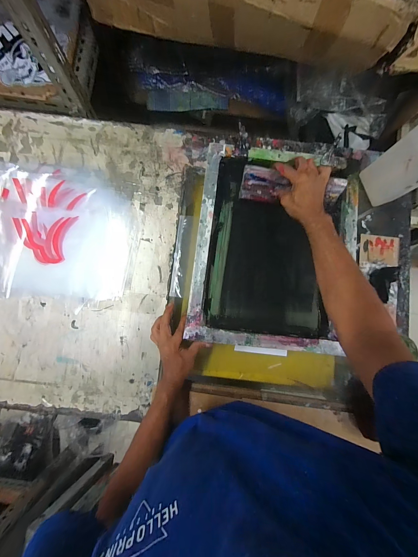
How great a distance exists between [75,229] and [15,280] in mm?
178

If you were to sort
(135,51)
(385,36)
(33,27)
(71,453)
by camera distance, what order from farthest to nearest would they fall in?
1. (71,453)
2. (135,51)
3. (33,27)
4. (385,36)

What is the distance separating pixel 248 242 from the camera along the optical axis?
0.559 meters

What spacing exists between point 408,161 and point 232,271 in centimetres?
40.8

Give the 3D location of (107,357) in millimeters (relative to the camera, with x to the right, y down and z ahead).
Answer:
(-233, 181, 541)

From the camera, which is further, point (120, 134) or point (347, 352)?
point (120, 134)

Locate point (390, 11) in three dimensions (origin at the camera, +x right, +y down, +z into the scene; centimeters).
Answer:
(25.6, -37.5, 33.1)

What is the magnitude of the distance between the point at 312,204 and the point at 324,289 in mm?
160

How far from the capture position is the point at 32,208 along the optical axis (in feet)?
1.798

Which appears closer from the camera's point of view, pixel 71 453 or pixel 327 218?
pixel 327 218

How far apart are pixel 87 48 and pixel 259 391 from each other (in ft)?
3.033

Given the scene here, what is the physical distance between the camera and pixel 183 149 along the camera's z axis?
58.8 cm

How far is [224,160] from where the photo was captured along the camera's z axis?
564 mm

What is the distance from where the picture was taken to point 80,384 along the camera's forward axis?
1.746 ft

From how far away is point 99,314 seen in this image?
55.0cm

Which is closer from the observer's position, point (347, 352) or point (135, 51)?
point (347, 352)

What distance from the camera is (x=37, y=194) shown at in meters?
0.552

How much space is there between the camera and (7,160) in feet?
1.896

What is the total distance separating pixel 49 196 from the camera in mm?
561

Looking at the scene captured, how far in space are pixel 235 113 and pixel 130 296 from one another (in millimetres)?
697

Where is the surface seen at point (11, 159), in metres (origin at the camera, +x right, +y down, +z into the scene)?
(-0.486, -0.292, 0.577)

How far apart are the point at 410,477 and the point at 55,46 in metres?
0.860

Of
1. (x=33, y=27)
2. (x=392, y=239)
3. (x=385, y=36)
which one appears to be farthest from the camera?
(x=392, y=239)
